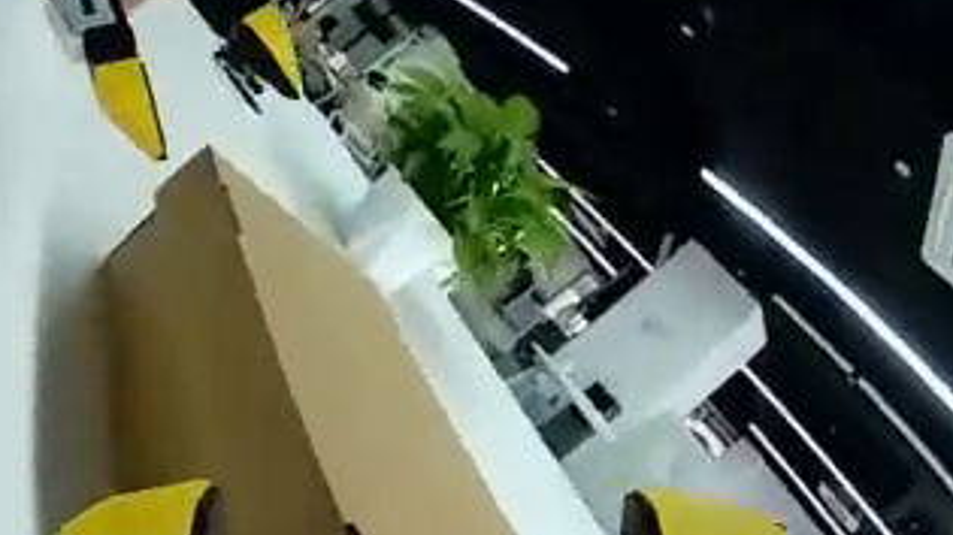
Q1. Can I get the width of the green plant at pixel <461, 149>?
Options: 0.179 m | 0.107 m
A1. 0.179 m

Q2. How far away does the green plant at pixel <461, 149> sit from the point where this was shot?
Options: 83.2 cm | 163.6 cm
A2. 83.2 cm

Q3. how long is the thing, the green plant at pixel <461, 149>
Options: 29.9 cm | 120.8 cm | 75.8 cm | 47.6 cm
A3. 29.9 cm

